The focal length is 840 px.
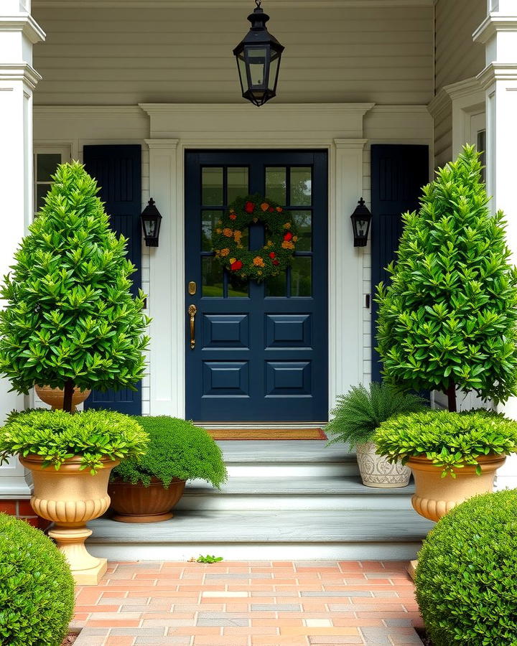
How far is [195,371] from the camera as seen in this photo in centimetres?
693

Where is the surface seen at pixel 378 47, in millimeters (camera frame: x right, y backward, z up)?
(988, -6898, 2275)

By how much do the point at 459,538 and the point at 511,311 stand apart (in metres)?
1.44

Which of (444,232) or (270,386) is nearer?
(444,232)

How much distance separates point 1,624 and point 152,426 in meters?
2.16

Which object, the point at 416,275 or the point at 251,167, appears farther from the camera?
the point at 251,167

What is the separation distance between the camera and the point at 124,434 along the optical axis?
4082 mm

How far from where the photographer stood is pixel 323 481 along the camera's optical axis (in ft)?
17.7

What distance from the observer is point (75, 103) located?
688 centimetres

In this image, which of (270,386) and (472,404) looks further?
(270,386)

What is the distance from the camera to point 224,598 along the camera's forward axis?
4012 millimetres

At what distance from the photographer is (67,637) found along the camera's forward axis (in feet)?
11.8

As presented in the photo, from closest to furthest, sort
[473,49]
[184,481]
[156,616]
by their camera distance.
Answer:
[156,616] → [184,481] → [473,49]

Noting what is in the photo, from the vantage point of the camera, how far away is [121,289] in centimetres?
427

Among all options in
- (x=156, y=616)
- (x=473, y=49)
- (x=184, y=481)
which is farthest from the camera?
(x=473, y=49)

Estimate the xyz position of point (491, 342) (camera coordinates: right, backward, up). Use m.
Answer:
(1.15, -4.11, -0.09)

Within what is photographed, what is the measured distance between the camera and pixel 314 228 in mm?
6926

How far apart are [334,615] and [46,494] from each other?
1.54 m

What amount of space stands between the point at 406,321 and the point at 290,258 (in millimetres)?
2736

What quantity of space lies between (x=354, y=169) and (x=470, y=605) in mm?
4494

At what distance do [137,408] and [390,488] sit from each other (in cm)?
245

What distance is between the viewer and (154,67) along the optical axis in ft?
22.5

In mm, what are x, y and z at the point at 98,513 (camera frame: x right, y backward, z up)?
(-815, -4258, -972)
